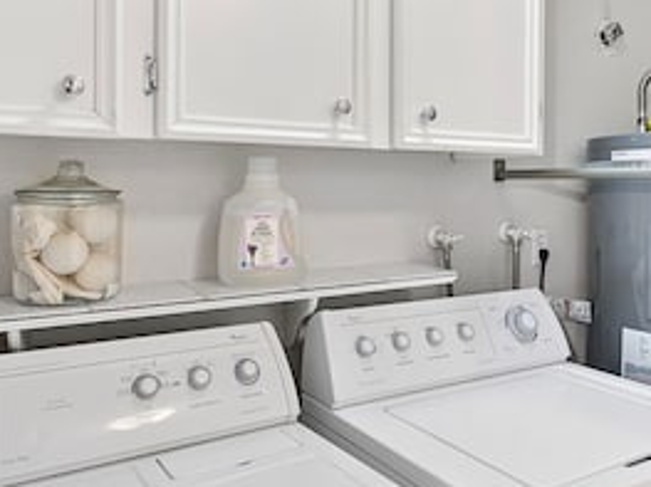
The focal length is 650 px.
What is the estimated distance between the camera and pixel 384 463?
3.88 ft

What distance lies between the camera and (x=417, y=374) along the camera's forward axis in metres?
1.45

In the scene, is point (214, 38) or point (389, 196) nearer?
point (214, 38)

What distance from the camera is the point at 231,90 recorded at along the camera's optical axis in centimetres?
127

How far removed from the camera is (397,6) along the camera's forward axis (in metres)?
1.42

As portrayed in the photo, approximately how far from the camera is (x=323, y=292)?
4.76 ft

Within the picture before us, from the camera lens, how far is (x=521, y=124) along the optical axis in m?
1.61

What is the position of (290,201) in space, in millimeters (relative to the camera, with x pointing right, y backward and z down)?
(-71, -1495, -100)

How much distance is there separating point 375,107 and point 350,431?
681 millimetres

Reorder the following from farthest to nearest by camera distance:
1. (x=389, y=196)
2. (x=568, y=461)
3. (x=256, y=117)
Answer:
(x=389, y=196)
(x=256, y=117)
(x=568, y=461)

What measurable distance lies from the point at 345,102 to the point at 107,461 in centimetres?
81

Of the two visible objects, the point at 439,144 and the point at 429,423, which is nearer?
the point at 429,423

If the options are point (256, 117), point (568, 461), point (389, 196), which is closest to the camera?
point (568, 461)

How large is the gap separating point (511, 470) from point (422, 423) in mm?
239

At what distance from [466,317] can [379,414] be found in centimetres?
38

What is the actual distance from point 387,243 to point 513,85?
0.54m

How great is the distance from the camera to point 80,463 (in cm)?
113

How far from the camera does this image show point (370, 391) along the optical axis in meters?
1.39

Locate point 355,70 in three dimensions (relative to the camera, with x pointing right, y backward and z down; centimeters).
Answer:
(7, -140, -38)

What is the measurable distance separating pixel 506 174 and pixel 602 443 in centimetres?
97

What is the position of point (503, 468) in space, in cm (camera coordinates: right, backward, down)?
(30, -107, 37)

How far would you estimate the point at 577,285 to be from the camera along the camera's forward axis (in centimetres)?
213
